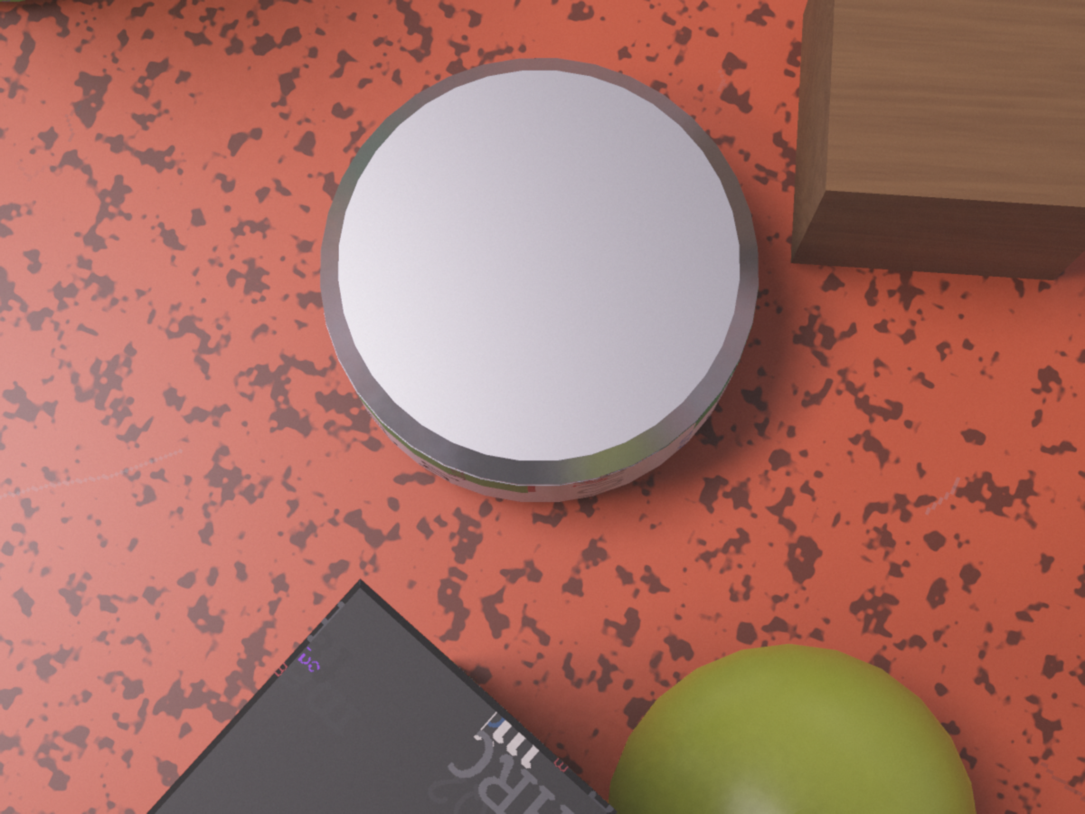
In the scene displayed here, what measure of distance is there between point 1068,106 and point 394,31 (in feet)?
0.47

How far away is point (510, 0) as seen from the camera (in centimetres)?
42.7

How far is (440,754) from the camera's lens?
0.21 m

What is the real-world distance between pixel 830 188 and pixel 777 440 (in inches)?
2.63

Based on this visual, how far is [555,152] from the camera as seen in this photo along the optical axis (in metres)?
0.39

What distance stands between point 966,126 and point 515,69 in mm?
87

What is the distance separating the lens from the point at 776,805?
0.34 meters

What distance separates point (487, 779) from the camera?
21.2 centimetres

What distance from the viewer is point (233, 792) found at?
0.21 metres

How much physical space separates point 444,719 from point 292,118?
23.3 cm

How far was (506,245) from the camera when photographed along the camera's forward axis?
382mm

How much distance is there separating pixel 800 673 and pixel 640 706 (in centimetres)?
5.7

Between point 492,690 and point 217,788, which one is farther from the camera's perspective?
point 492,690

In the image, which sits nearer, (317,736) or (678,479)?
(317,736)

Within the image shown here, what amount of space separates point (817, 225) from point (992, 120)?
0.132ft

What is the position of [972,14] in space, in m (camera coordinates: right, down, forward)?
(0.080, -0.073, 0.368)

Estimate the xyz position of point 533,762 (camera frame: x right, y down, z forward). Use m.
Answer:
(-0.001, 0.038, 0.213)

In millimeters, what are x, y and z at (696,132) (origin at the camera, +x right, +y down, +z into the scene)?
(30, -53, 387)

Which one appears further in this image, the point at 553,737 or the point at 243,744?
the point at 553,737

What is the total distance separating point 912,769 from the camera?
343 mm

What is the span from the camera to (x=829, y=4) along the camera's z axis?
37.7cm
